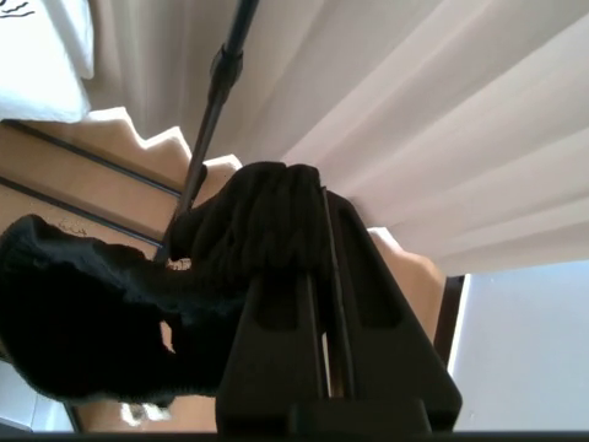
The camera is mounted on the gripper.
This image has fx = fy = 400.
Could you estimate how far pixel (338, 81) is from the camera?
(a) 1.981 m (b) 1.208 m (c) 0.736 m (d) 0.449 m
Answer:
(c)
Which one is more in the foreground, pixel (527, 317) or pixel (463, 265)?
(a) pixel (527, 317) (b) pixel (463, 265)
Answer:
(a)
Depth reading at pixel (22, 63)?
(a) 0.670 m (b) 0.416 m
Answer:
(a)
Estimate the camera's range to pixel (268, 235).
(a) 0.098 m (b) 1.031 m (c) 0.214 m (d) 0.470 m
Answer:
(a)
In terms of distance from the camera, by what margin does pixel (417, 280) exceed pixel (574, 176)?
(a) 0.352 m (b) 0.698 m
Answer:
(b)
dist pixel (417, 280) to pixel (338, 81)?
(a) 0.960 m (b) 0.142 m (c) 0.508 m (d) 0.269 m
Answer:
(a)
